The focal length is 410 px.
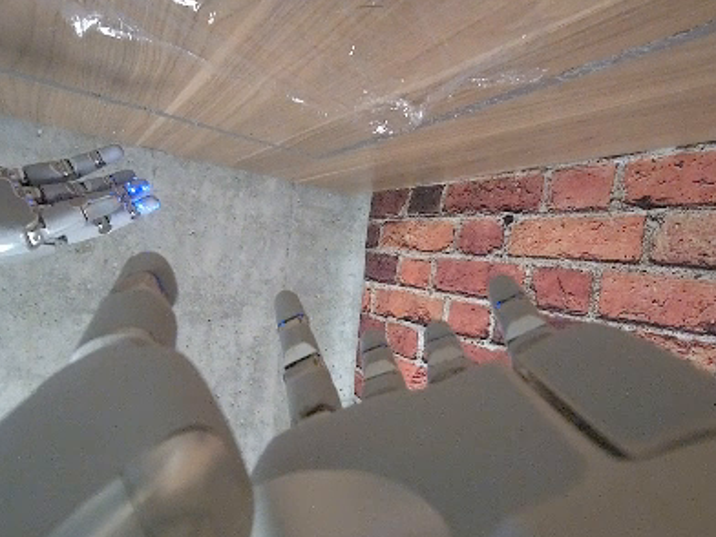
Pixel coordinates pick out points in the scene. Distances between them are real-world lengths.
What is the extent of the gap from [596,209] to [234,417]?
781mm

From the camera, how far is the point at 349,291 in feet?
3.551

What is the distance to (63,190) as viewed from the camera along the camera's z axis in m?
0.377

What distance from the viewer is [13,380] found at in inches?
24.94

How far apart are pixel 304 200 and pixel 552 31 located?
70.1cm

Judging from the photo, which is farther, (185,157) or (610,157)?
(185,157)

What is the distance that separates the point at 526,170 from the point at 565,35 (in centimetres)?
39.1

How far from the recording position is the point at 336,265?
1050mm

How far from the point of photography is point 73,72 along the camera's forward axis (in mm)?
447

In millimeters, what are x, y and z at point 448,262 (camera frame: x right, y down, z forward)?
(169, -9, 800)

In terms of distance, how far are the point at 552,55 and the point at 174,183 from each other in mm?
674

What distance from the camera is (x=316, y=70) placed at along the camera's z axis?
0.411m

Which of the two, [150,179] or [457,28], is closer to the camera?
[457,28]

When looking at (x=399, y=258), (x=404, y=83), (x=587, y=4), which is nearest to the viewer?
(x=587, y=4)

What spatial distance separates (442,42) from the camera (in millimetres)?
353

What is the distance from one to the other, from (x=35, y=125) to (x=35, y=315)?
0.296 metres

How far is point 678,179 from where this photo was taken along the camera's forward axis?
0.549 metres

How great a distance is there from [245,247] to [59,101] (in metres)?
0.424

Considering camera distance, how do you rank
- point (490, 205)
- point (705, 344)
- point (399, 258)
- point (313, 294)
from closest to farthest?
point (705, 344) < point (490, 205) < point (399, 258) < point (313, 294)

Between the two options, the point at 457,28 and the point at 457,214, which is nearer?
the point at 457,28

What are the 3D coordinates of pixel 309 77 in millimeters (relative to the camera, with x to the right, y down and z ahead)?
(-52, -179, 428)

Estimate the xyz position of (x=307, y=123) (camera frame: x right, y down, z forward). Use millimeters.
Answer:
(-71, -180, 560)

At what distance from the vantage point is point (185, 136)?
0.657 metres
